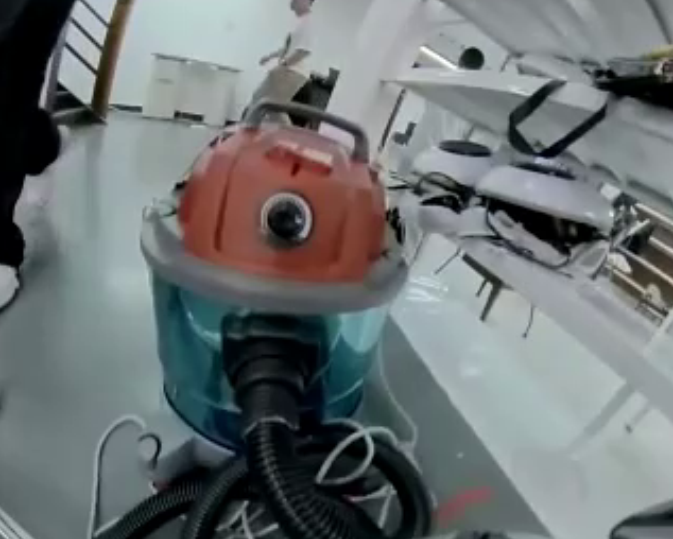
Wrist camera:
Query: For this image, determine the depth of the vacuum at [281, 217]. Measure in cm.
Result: approx. 29.5 centimetres
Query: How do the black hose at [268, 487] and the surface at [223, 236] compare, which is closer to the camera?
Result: the black hose at [268, 487]
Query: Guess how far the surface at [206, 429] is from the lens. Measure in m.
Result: approx. 0.392 metres
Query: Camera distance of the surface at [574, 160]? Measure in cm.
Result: approx. 105.3 centimetres
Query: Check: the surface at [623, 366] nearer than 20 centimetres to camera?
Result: no
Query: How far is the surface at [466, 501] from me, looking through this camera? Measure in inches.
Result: approx. 16.7 inches
